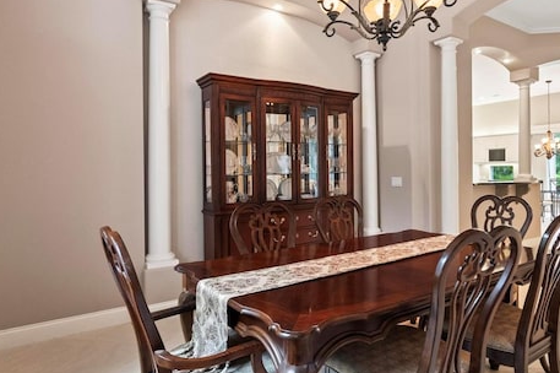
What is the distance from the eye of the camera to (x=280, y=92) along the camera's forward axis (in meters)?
3.76

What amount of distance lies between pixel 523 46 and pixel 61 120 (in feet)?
19.9

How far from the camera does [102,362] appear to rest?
8.88 feet

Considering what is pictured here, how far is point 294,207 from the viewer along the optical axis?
3888 mm

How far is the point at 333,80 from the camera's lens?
461 cm

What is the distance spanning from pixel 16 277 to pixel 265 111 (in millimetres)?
2265

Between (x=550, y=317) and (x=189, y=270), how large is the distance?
1777 mm

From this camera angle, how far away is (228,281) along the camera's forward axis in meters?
1.83

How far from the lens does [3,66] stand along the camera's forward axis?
2.94 m

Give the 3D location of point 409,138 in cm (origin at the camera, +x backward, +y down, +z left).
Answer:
(-441, -55, -147)

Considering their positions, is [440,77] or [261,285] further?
[440,77]

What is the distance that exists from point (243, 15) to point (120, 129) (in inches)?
65.7

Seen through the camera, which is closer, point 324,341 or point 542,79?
point 324,341

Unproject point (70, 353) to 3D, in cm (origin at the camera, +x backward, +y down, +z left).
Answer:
(-286, 110, 138)

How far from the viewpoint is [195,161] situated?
3.79m

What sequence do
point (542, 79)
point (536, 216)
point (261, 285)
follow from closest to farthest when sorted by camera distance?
point (261, 285) < point (536, 216) < point (542, 79)

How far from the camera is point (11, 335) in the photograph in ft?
9.89

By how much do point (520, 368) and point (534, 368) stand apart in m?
0.84

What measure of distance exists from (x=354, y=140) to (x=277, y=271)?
117 inches

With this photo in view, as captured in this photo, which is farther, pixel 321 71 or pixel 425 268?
pixel 321 71

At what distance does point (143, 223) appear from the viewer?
349 centimetres

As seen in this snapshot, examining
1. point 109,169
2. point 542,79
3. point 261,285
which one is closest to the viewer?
point 261,285

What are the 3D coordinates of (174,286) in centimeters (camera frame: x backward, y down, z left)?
(-356, 85, 88)
